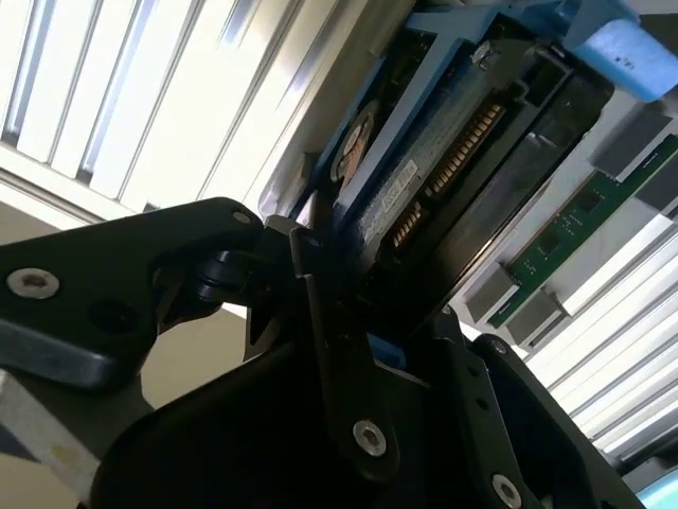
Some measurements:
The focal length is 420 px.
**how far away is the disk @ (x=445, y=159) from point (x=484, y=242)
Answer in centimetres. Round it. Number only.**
2

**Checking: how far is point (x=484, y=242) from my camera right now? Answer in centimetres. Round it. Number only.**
10

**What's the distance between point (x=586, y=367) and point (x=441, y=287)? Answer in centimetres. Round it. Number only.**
27

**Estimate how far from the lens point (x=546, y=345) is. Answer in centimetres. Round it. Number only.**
30

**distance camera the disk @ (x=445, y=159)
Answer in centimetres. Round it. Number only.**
10

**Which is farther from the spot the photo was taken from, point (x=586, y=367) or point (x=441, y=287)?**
point (x=586, y=367)

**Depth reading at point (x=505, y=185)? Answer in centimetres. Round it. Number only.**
10

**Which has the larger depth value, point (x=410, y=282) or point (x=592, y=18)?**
point (x=410, y=282)

